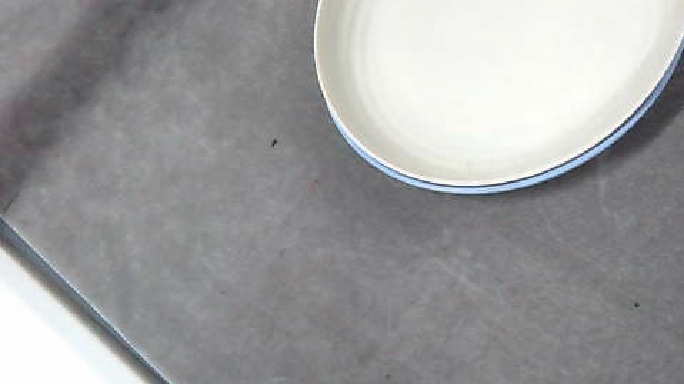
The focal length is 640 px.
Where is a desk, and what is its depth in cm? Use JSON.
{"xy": [607, 376], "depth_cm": 30.0}
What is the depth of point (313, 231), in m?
0.376
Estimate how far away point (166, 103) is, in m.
0.443
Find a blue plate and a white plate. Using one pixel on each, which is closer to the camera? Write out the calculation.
Blue plate: pixel (491, 183), depth ≈ 31.9 cm
White plate: pixel (503, 43), depth ≈ 36.4 cm
Depths: 31.9 < 36.4
Closer to the camera: blue plate
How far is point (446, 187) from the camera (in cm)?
32.9
